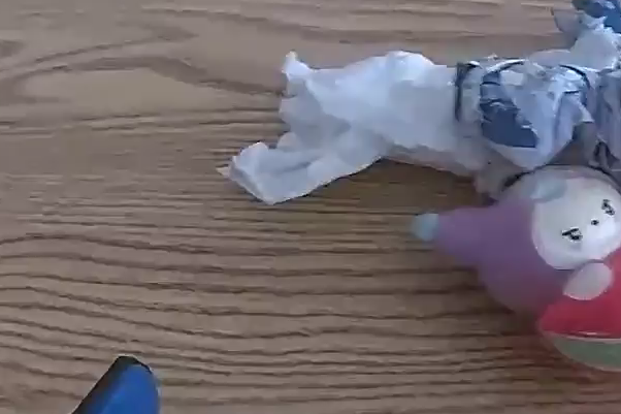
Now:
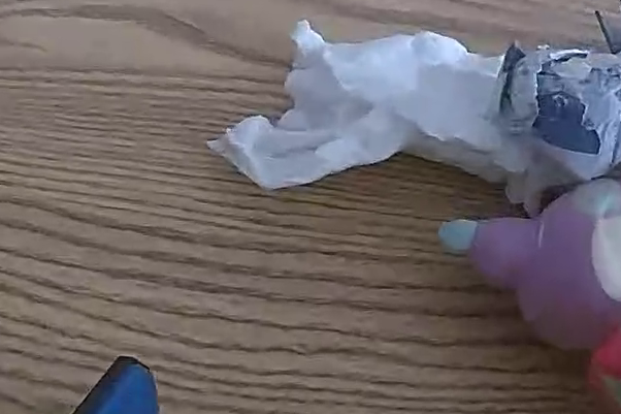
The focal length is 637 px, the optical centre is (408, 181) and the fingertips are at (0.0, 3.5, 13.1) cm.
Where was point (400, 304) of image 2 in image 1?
[388, 287]
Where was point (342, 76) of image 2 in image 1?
[324, 101]
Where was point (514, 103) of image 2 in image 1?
[463, 111]
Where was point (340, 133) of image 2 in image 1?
[326, 151]
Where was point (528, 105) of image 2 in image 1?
[473, 113]
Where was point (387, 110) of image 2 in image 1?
[362, 128]
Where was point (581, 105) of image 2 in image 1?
[515, 109]
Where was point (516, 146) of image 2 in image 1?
[470, 146]
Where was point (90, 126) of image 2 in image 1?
[117, 166]
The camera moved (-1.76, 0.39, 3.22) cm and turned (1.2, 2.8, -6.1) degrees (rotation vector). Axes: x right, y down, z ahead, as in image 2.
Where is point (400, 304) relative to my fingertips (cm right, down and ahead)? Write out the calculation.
Match in image 1: (388, 287)
Lens distortion: small
Without the rotation = (388, 287) rotated by (-1.2, -2.8, 6.1) degrees = (345, 297)
Disparity in x = 345 - 400 = -55 px
Pixels from centre = 345 - 408 = -63 px
Depth = (focal length × move right - pixels from centre × move ahead) / disparity = (637 × (-1.76) - (-63) × 3.22) / (-55) = (-1121.12 - (-202.86)) / (-55) = -918.26 / (-55) = 16.7 cm
Right of the camera = (x - centre x) × depth / focal length = (400 - 408) × 16.7 / 637 = -0.2 cm
Down from the camera = (y - centre y) × depth / focal length = (304 - 181) × 16.7 / 637 = 3.2 cm
Offset = (right, down, depth) - fingertips = (-0.2, 3.2, 16.7) - (0.0, 3.5, 13.1) = (-0.2, -0.3, 3.6) cm
Between the fingers? no
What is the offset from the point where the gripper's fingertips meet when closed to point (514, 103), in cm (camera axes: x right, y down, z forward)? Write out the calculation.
Match in image 1: (463, 111)
Lens distortion: small
Without the rotation = (463, 111) rotated by (-1.2, -2.8, 6.1) degrees = (438, 129)
Disparity in x = 438 - 514 = -76 px
Pixels from centre = 438 - 408 = 30 px
Depth = (focal length × move right - pixels from centre × move ahead) / disparity = (637 × (-1.76) - 30 × 3.22) / (-76) = (-1121.12 - 96.6) / (-76) = -1217.72 / (-76) = 16.0 cm
Right of the camera = (x - centre x) × depth / focal length = (514 - 408) × 16.0 / 637 = 2.7 cm
Down from the camera = (y - centre y) × depth / focal length = (103 - 181) × 16.0 / 637 = -2.0 cm
Offset = (right, down, depth) - fingertips = (2.7, -2.0, 16.0) - (0.0, 3.5, 13.1) = (2.7, -5.5, 2.9) cm
Between the fingers? no
